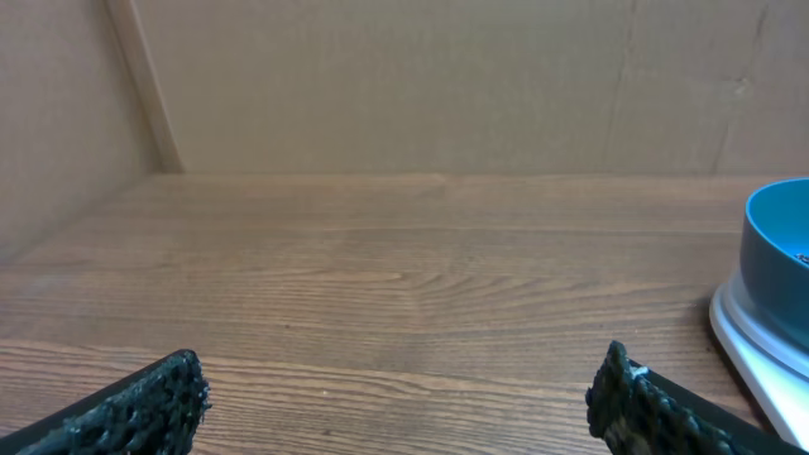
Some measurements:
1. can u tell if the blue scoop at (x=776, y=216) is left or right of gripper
right
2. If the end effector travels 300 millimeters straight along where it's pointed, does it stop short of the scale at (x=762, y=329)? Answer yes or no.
no
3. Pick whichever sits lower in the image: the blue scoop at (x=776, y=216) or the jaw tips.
the jaw tips
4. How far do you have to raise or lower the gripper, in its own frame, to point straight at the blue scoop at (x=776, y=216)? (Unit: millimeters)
down: 55
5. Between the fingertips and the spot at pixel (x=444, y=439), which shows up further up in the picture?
the fingertips
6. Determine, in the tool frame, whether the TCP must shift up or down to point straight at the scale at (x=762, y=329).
down
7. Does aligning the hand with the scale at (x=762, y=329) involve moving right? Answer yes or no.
yes
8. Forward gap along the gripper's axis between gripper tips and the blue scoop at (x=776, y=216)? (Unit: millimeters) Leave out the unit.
210
